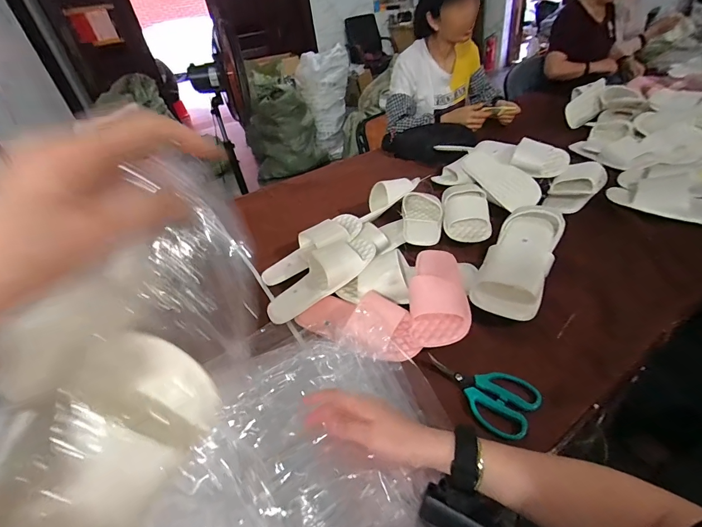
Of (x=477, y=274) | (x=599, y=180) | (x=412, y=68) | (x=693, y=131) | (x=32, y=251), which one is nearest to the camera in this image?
(x=32, y=251)

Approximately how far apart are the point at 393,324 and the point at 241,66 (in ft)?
6.47

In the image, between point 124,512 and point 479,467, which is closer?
point 124,512

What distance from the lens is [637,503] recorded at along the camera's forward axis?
1.028 ft

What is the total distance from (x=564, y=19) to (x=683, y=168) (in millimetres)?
1887

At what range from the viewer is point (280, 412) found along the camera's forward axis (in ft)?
1.50

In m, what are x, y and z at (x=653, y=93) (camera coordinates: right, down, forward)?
(1.045, -0.587, 1.190)

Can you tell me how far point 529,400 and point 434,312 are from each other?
0.18 meters

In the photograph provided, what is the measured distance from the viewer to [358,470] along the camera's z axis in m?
0.39

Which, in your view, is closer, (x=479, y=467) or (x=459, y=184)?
(x=479, y=467)

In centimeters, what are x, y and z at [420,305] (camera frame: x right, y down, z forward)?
(11.4, 6.9, 57.5)

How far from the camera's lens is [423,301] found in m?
0.58

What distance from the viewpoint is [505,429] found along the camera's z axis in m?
0.43

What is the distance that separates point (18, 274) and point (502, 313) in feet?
1.84

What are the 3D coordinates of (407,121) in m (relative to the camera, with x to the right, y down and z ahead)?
(0.206, -0.516, 1.281)

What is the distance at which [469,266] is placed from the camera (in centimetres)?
66.0

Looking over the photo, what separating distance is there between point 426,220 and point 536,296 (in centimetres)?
32.1

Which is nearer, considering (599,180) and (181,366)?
(181,366)

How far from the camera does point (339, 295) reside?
656mm

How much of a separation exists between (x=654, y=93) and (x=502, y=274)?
113.3 cm

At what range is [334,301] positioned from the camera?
647 millimetres

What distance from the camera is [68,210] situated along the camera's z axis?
171 millimetres

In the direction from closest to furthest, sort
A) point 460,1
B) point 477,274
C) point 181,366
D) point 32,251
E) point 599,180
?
point 32,251 < point 181,366 < point 477,274 < point 599,180 < point 460,1
